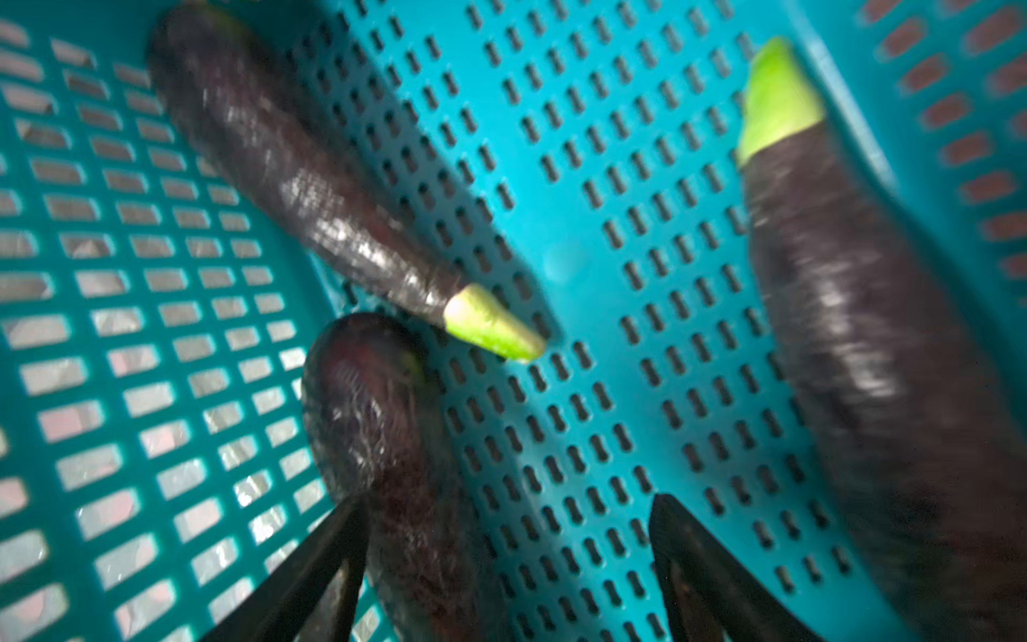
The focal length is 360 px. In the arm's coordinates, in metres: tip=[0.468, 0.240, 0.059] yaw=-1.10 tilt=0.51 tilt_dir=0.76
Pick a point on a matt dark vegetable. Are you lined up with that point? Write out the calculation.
Matt dark vegetable: at (372, 420)
Going straight down, the gripper lands at: (527, 462)
Offset right in the image ≈ -0.045 m
Offset up in the image ≈ 0.020 m
Image right, in the arm's axes = (cos(yaw), sin(yaw)) = (cos(-1.10), sin(-1.10)) = (0.454, -0.891)
Image up, in the arm's axes = (-sin(yaw), cos(yaw)) = (0.891, 0.454)
Move = offset right × image right + offset up × image up = -0.045 × (0.454, -0.891) + 0.020 × (0.891, 0.454) = (-0.003, 0.049) m
Goal = tip + move = (0.468, 0.240) + (-0.003, 0.049) = (0.465, 0.289) m
Length of the move = √((-0.003)² + 0.049²) = 0.049 m
Lined up (within 0.02 m)? 0.049 ≥ 0.02, so no
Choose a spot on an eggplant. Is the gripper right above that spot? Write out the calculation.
Eggplant: at (247, 119)
Going straight down, the gripper lands at: (527, 462)
Offset right in the image ≈ -0.082 m
Offset up in the image ≈ 0.107 m
Image right, in the arm's axes = (cos(yaw), sin(yaw)) = (cos(-1.10), sin(-1.10)) = (0.454, -0.891)
Image up, in the arm's axes = (-sin(yaw), cos(yaw)) = (0.891, 0.454)
Move = offset right × image right + offset up × image up = -0.082 × (0.454, -0.891) + 0.107 × (0.891, 0.454) = (0.058, 0.122) m
Goal = tip + move = (0.468, 0.240) + (0.058, 0.122) = (0.526, 0.362) m
Length of the move = √(0.058² + 0.122²) = 0.135 m
Lined up (within 0.02 m)? 0.135 ≥ 0.02, so no
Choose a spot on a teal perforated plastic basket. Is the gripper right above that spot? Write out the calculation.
Teal perforated plastic basket: at (543, 123)
Going straight down, the gripper lands at: (527, 462)
Offset right in the image ≈ 0.006 m
Offset up in the image ≈ 0.116 m
Image right, in the arm's axes = (cos(yaw), sin(yaw)) = (cos(-1.10), sin(-1.10)) = (0.454, -0.891)
Image up, in the arm's axes = (-sin(yaw), cos(yaw)) = (0.891, 0.454)
Move = offset right × image right + offset up × image up = 0.006 × (0.454, -0.891) + 0.116 × (0.891, 0.454) = (0.106, 0.047) m
Goal = tip + move = (0.468, 0.240) + (0.106, 0.047) = (0.574, 0.287) m
Length of the move = √(0.106² + 0.047²) = 0.116 m
Lined up (within 0.02 m)? 0.116 ≥ 0.02, so no
